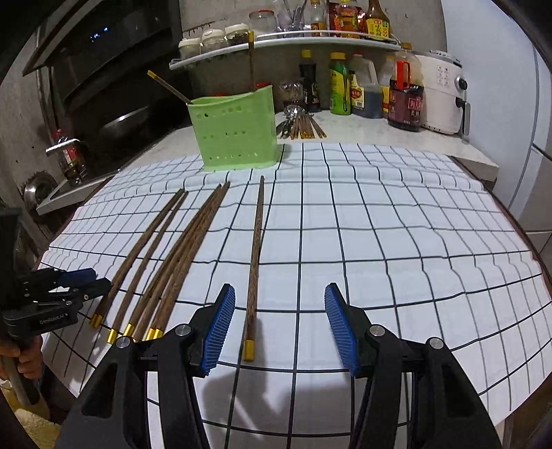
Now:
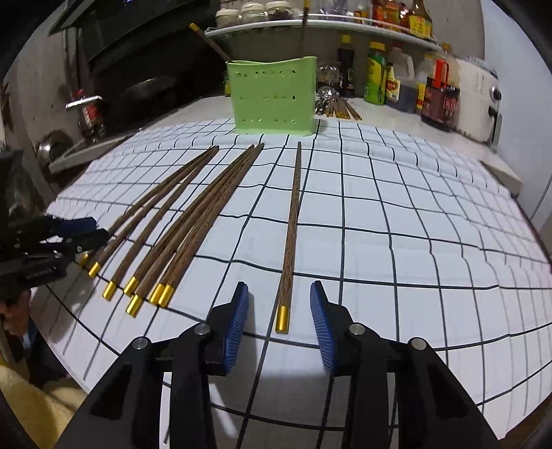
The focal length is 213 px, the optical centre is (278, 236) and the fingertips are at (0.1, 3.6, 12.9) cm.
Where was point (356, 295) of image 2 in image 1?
[312, 325]
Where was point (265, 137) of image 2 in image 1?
[231, 175]
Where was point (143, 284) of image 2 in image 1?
[138, 329]
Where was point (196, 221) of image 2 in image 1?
[174, 268]
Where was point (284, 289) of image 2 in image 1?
[248, 325]
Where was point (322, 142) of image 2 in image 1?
[283, 172]
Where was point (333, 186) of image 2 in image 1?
[293, 220]
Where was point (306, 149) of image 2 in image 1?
[268, 182]
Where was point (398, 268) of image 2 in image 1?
[351, 294]
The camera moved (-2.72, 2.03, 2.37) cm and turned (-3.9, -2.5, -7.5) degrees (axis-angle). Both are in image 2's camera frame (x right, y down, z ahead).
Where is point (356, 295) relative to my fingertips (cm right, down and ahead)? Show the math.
In image 1: (312, 325)
Lens distortion: too large to triangulate
Depth ≈ 12.8 cm
Right of the camera ≈ 5.0 cm
Down from the camera ≈ 3.8 cm
Offset = (right, down, depth) - fingertips = (5.0, 3.8, 12.8) - (0.1, 3.6, 12.9) = (4.9, 0.2, -0.1) cm
Would closing now pinch that exact spot? maybe
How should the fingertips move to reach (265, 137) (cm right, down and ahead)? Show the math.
In image 1: (231, 175)
Lens distortion: too large to triangulate
Depth ≈ 29.3 cm
Right of the camera ≈ -2.0 cm
Down from the camera ≈ -14.6 cm
Offset = (right, down, depth) - fingertips = (-2.0, -14.6, 29.3) - (0.1, 3.6, 12.9) = (-2.1, -18.2, 16.4) cm
Would closing now pinch that exact spot? no
